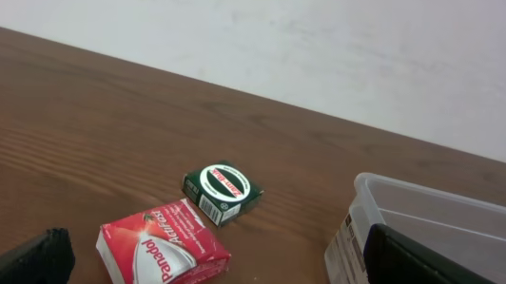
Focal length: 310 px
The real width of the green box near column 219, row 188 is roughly 0.065 meters.
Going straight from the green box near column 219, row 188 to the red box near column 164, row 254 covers 0.108 meters.
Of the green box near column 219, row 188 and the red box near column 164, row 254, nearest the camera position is the red box.
